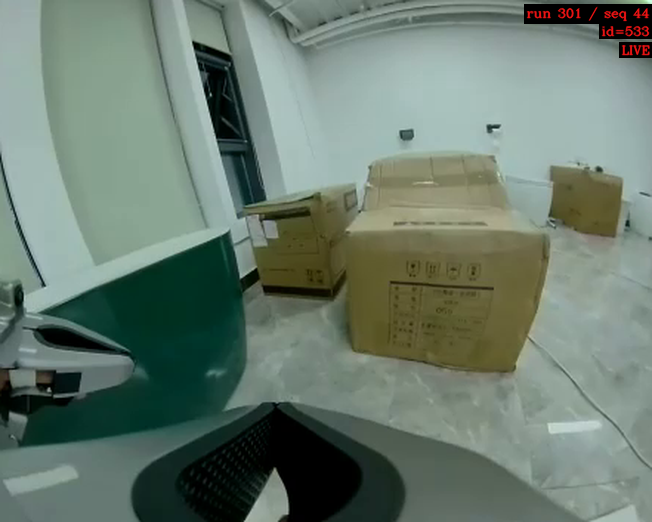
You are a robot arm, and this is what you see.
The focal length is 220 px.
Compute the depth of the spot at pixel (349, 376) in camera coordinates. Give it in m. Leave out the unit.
0.684
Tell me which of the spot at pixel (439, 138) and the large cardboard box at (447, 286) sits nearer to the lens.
large cardboard box at (447, 286)
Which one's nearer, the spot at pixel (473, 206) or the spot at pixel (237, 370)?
spot at pixel (237, 370)
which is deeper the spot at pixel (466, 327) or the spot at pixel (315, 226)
spot at pixel (315, 226)
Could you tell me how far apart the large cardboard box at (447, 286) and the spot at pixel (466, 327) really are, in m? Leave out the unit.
0.145
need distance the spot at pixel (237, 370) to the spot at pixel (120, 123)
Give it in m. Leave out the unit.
1.333
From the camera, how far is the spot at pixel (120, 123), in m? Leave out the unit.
0.774
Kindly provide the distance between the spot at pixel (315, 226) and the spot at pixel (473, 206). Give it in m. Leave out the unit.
0.632
